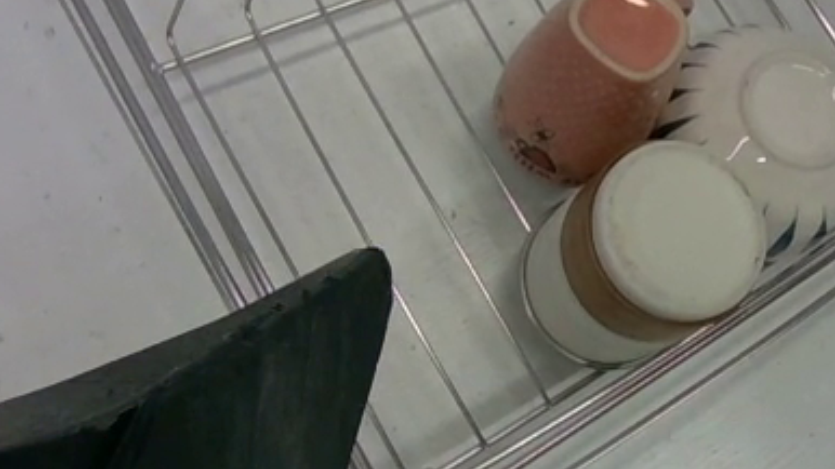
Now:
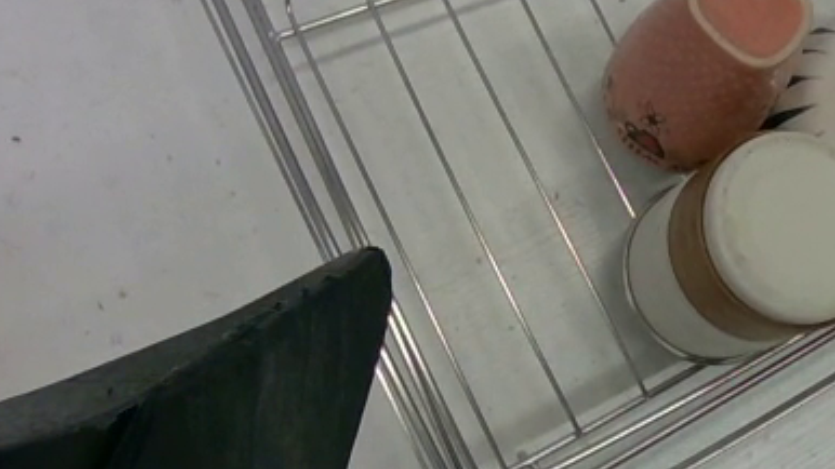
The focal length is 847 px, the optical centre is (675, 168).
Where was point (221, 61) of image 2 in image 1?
[101, 96]
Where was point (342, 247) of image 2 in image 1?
[236, 277]
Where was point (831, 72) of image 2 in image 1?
[712, 84]
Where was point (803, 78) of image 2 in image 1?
[686, 91]
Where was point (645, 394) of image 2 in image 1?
[548, 402]
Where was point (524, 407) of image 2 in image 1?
[429, 424]
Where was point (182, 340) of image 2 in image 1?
on the gripper
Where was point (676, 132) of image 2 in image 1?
[564, 147]
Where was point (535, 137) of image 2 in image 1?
[429, 159]
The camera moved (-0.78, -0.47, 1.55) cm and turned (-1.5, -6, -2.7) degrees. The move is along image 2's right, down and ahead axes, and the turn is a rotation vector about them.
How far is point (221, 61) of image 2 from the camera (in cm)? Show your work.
Match in image 1: (101, 96)
Lens distortion: too large to triangulate
Depth by eye: about 34.9 cm
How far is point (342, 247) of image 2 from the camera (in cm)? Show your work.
Match in image 1: (236, 277)
Lens distortion: small
Without the rotation = (236, 277) rotated by (1.5, 6, 2.7) degrees = (340, 232)
Shift in y = 232 - 247 = -15 px
Pixels from centre = 232 - 168 = 64 px
Depth = (focal length * move down - pixels from centre * move ahead) / shift = (847 * (-0.47) - 64 * 1.55) / (-15) = (-398.09 - 99.2) / (-15) = -497.29 / (-15) = 33.2 cm
